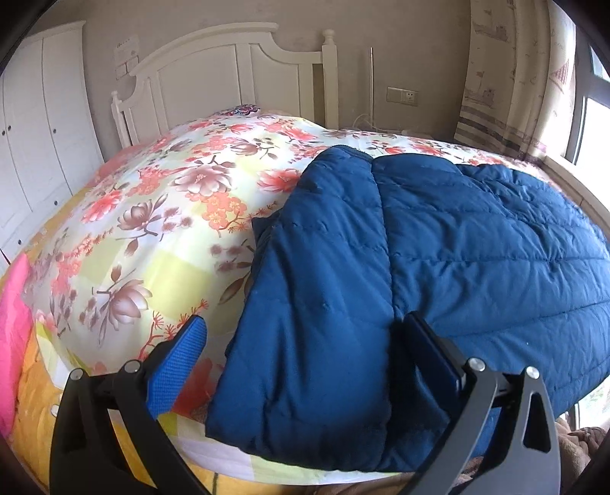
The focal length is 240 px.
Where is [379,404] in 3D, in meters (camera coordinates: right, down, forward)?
(0.033, 0.066, 0.082)

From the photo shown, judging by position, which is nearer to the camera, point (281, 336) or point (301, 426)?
point (301, 426)

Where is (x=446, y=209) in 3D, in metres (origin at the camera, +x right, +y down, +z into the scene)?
(0.115, -0.034, 0.163)

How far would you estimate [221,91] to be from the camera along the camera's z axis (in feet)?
3.344

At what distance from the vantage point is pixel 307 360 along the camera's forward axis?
9.3cm

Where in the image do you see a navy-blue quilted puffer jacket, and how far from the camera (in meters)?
[439, 259], 0.132 meters

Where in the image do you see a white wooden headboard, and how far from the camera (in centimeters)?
(214,72), 94.3 centimeters

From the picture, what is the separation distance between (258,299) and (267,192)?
0.212 meters

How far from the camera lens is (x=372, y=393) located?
0.281ft

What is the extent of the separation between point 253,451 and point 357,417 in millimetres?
46

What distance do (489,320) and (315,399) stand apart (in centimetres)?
10.3

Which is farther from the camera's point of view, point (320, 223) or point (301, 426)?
point (320, 223)

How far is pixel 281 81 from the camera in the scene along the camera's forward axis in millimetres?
972

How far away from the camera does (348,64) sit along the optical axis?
2.921ft

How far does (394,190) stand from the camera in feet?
0.630

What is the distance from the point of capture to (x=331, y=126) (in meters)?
1.103

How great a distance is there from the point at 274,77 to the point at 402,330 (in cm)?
127.7

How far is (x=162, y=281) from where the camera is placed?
0.173m

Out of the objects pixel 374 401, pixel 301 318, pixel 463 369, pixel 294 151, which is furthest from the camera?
pixel 294 151

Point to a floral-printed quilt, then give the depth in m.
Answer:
(160,213), 0.219 m
